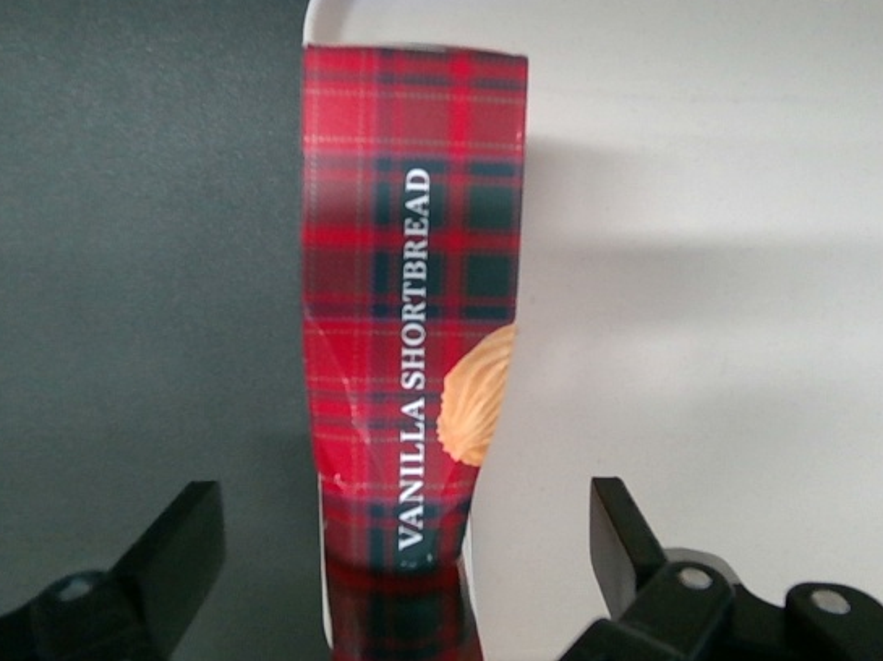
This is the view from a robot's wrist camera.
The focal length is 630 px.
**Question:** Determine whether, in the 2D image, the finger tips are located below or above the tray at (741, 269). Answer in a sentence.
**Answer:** The finger tips appear below the tray at (741, 269) in the 2D image.

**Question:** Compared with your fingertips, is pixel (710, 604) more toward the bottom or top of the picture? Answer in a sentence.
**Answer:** Pixel (710, 604) is closer to the bottom edge than the fingertips.

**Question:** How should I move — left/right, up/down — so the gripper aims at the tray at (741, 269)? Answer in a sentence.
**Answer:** The in-plane displacement between the gripper axis and the tray at (741, 269) amounts to 11.8 cm to the right and 4.6 cm up.

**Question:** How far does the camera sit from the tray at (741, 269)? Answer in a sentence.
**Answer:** From the viewpoint of this photo, the tray at (741, 269) is 22.5 cm away.

